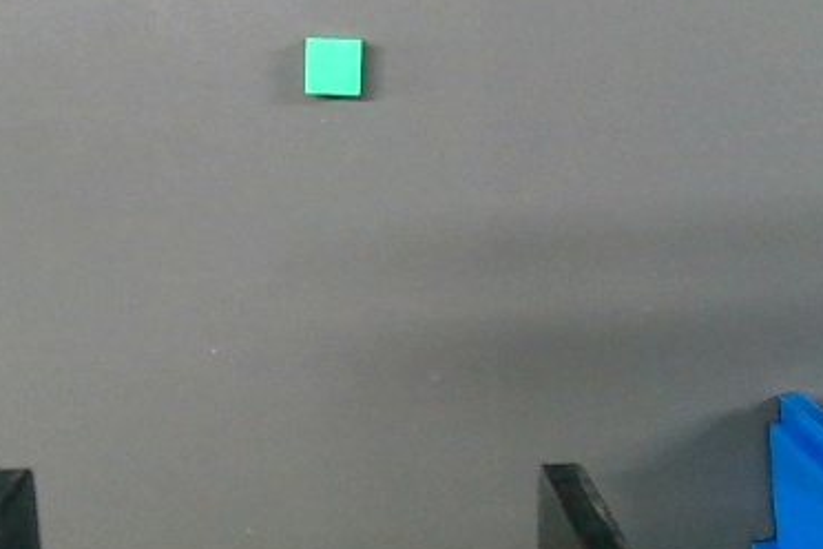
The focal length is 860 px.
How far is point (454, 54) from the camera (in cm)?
57.3
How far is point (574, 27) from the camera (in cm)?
56.7
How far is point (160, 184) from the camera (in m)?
0.595
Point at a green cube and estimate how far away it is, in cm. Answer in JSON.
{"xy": [332, 67], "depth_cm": 54.7}
